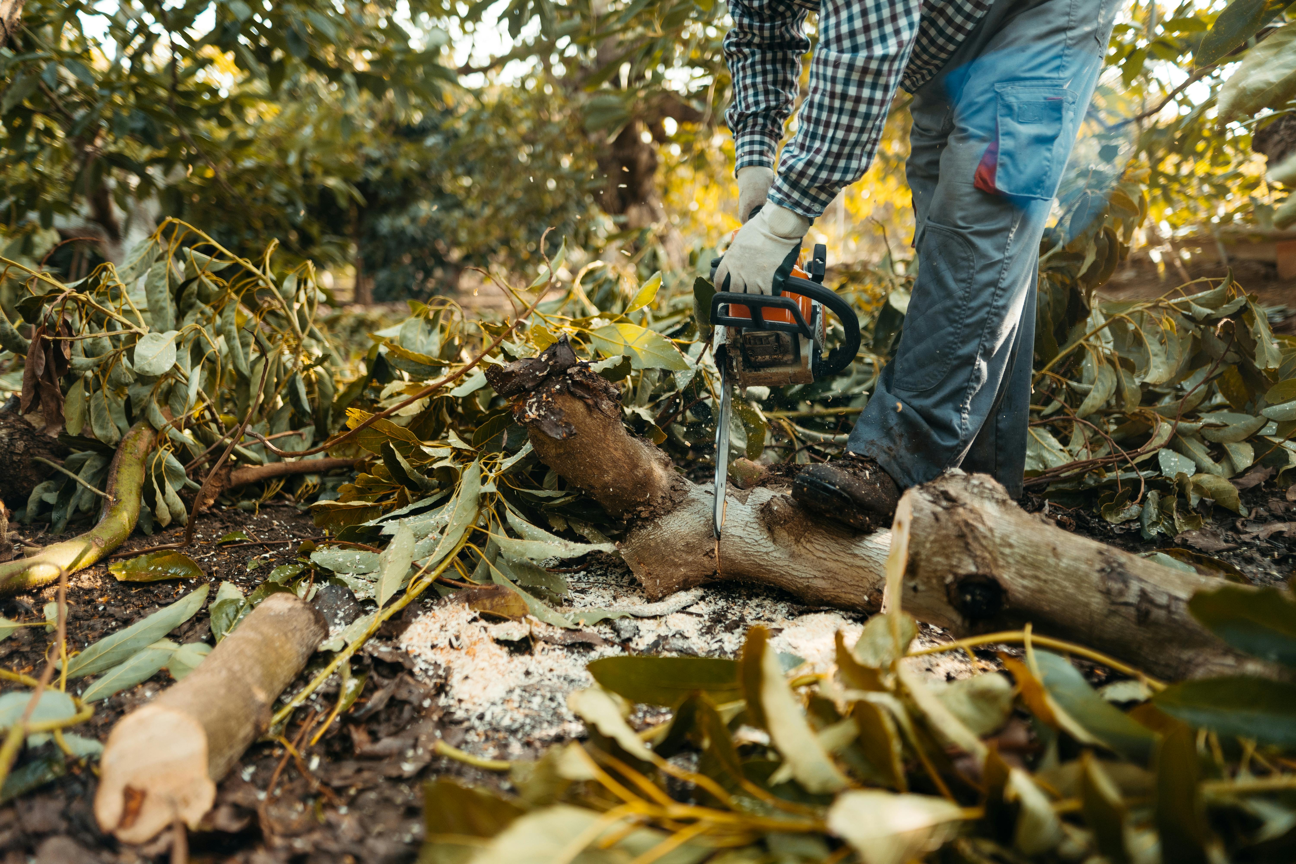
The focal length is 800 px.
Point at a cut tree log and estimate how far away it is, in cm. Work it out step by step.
Position in the image: (844, 562)
Endpoints: (500, 394), (1265, 666)
Span in pixels = √((1265 - 500)² + (666 - 394)²) = 812 px
Physical span ≈ 128.4 cm
Distance = focal length × physical span / span in pixels = 800 × 128.4 / 812 = 126.5 cm
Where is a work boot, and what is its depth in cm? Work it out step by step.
Position in the image: (849, 491)
Endpoints: (792, 481), (898, 500)
Span in pixels = √((898 - 792)² + (500 - 481)²) = 108 px
Physical span ≈ 17.7 cm
Distance = focal length × physical span / span in pixels = 800 × 17.7 / 108 = 131.1 cm
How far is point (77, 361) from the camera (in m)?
1.491
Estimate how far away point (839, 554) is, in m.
1.296
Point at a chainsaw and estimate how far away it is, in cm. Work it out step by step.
Position in the image: (775, 345)
Endpoints: (715, 536), (827, 251)
Span in pixels = √((827 - 715)² + (536 - 251)²) = 306 px
Physical span ≈ 56.5 cm
Distance = focal length × physical span / span in pixels = 800 × 56.5 / 306 = 147.7 cm
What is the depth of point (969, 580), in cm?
101.0
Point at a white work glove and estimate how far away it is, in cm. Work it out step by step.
Position in the image: (762, 250)
Endpoints: (725, 290), (797, 213)
Span in pixels = √((797 - 725)² + (290 - 213)²) = 105 px
Physical span ≈ 19.1 cm
Distance = focal length × physical span / span in pixels = 800 × 19.1 / 105 = 145.5 cm
